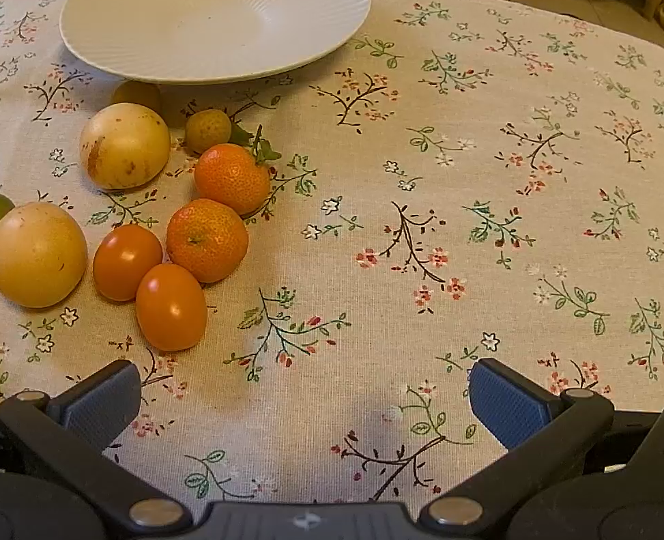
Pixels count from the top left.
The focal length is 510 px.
Question: distance camera pixel (422, 28)
Answer: 35.0 cm.

Question: how far away is pixel (583, 528) from the camera in this shot
Answer: 5.1 cm.

Question: For pixel (342, 492) and pixel (617, 455), how much farther from the camera is the first?
Answer: 10.8 cm.

Question: Tell me the distance from the viewpoint to pixel (103, 262).
Answer: 21.3 cm.

